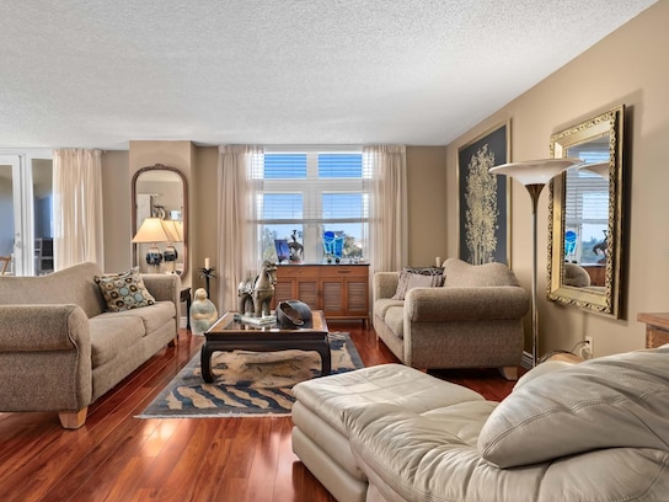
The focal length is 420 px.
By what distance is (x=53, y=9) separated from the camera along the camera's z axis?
90.7 inches

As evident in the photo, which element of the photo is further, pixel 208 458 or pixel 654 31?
pixel 654 31

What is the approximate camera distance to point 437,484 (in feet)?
3.29

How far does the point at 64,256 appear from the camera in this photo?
564 centimetres

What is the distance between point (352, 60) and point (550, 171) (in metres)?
1.55

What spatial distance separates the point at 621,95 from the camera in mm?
2714

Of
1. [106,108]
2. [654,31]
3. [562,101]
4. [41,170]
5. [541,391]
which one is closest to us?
[541,391]

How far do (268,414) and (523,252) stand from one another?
2662mm

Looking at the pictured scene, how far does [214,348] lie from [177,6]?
2.18 meters

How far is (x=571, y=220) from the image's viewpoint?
3121mm

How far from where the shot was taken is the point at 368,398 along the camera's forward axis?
1.81 metres

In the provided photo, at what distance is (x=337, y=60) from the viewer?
9.99 ft

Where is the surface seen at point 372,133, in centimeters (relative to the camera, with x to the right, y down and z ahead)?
(45, -143, 519)

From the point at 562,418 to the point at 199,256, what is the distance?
5431mm

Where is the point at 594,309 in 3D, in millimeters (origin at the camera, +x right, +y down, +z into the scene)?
(1729, 390, 2903)

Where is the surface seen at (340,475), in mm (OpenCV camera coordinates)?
(20, 864, 1625)

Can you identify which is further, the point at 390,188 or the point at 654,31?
the point at 390,188

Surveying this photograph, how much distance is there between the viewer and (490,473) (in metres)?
0.93

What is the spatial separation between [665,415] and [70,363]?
8.59ft

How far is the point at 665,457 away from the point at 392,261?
5.07 metres

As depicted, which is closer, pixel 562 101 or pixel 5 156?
pixel 562 101

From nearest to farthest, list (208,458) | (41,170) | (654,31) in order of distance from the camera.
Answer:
(208,458) < (654,31) < (41,170)

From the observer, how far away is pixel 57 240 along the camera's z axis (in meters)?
5.66
